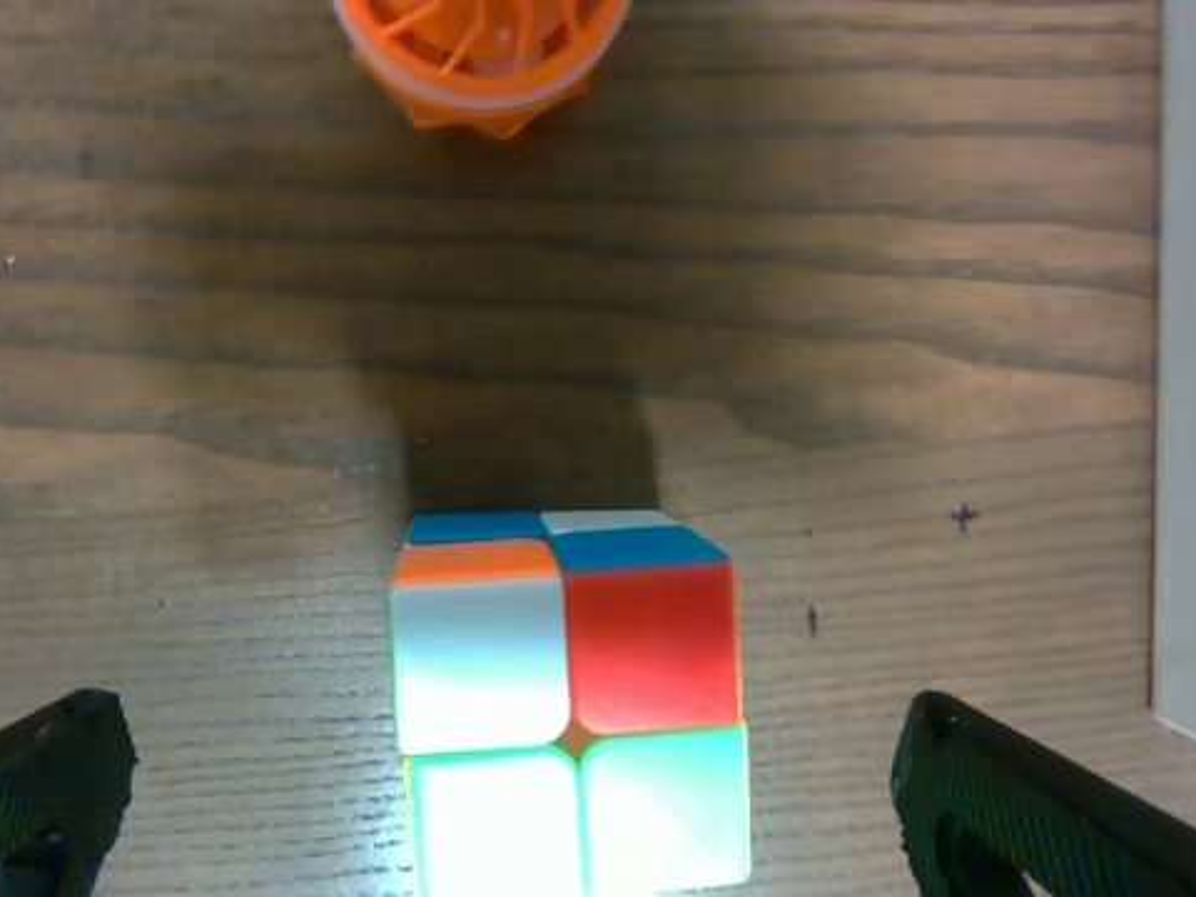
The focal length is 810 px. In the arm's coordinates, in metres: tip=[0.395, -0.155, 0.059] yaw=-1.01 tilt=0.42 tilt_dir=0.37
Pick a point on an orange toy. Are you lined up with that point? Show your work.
Orange toy: pixel (479, 61)
Where the gripper would land: (483, 689)
Error right in the picture ≈ 0.000 m
Error up in the picture ≈ 0.097 m
Picture right, in the arm's axes = (cos(yaw), sin(yaw)) = (cos(-1.01), sin(-1.01)) = (0.532, -0.847)
Picture up, in the arm's axes = (-sin(yaw), cos(yaw)) = (0.847, 0.532)
Move = error right · picture right + error up · picture up = 0.000 · (0.532, -0.847) + 0.097 · (0.847, 0.532) = (0.082, 0.052) m
Goal = tip + move = (0.395, -0.155) + (0.082, 0.052) = (0.477, -0.103) m
Distance to move = √(0.082² + 0.052²) = 0.097 m
Lined up (within 0.02 m)? 0.097 ≥ 0.02, so no
